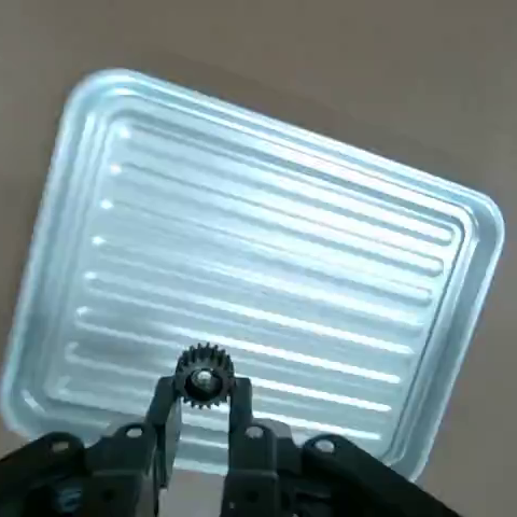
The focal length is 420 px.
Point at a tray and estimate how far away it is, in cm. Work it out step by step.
Position in the image: (260, 259)
Endpoints: (31, 242), (466, 351)
Apparent size = sqrt((466 - 31)^2 + (351 - 242)^2) = 448 px
Physical size ≈ 25.5 cm
Distance from the camera = focal length * physical size / apparent size = 420 * 25.5 / 448 = 23.9 cm
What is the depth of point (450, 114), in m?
0.243
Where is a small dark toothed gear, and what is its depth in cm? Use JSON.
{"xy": [203, 379], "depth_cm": 14.6}
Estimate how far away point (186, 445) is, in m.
0.239
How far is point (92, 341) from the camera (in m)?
0.223
